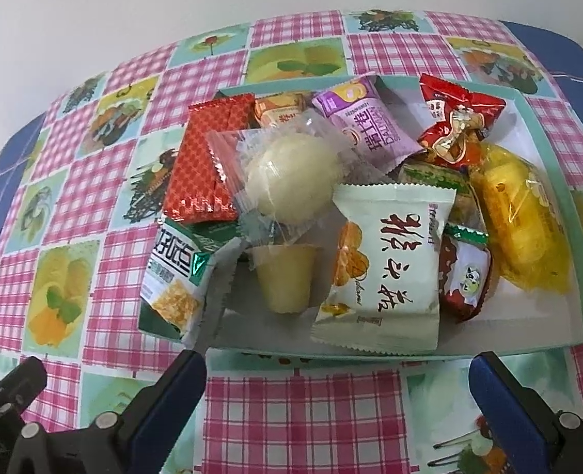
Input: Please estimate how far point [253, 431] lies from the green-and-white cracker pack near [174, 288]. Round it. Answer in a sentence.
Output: A string stretched from point [253, 431] to the green-and-white cracker pack near [174, 288] would measure 10 cm.
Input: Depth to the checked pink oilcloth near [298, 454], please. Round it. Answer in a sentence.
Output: The camera's distance to the checked pink oilcloth near [298, 454] comes out to 15 cm.
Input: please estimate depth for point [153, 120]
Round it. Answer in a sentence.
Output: The estimated depth of point [153, 120] from the camera is 34 cm.
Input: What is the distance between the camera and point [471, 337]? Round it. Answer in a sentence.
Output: In this image, the depth of point [471, 337] is roughly 16 cm.
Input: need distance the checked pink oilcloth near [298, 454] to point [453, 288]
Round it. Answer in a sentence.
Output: The checked pink oilcloth near [298, 454] and point [453, 288] are 13 cm apart.
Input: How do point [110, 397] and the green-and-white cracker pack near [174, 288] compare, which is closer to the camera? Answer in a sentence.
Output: Between point [110, 397] and the green-and-white cracker pack near [174, 288], the one that comes first in depth is the green-and-white cracker pack near [174, 288].
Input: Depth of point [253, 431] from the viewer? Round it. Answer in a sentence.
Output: Relative to the camera, point [253, 431] sits at a depth of 16 cm.
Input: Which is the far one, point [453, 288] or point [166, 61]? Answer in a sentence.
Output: Between point [453, 288] and point [166, 61], the more distant from the lens is point [166, 61].
